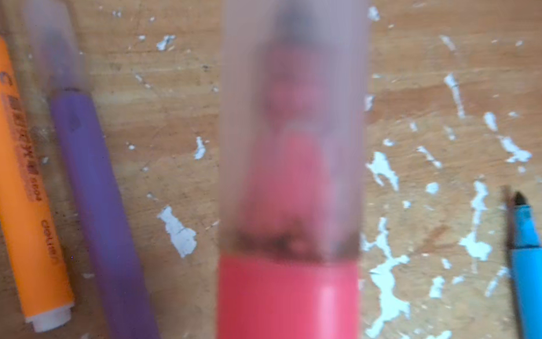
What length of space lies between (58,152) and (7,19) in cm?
5.2

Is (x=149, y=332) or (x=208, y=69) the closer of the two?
(x=149, y=332)

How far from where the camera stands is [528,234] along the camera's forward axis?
18.7 centimetres

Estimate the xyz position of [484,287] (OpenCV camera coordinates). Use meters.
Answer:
(0.103, 0.054, 0.186)

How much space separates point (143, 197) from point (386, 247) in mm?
108

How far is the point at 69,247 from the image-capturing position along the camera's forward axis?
0.141 metres

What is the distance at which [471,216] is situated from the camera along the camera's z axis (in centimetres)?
19.2

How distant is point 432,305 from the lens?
0.581 ft

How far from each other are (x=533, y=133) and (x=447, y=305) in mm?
103

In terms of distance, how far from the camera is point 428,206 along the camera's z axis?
0.187 meters

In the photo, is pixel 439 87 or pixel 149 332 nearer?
pixel 149 332

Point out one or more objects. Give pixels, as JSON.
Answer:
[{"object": "clear pen cap", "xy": [294, 49]}]

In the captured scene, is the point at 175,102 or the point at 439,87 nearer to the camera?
the point at 175,102

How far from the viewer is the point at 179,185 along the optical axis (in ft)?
0.516

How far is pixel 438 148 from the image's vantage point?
0.640 feet

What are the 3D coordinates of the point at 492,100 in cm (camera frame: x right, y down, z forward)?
(11.6, -3.3, 21.0)

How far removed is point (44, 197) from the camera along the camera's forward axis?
13.6 centimetres

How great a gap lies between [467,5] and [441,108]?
60mm
